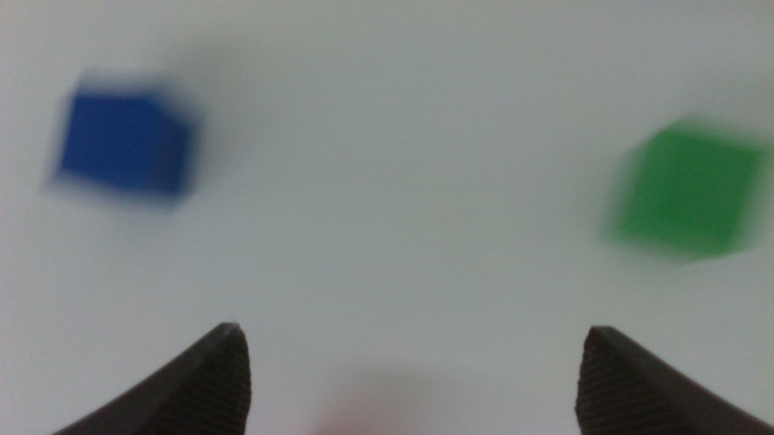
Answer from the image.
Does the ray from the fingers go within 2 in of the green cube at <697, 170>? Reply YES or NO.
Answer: NO
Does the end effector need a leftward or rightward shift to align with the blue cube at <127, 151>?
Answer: left
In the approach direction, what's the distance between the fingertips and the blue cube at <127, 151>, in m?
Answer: 0.165 m
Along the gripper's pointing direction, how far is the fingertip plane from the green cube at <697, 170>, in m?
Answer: 0.150 m
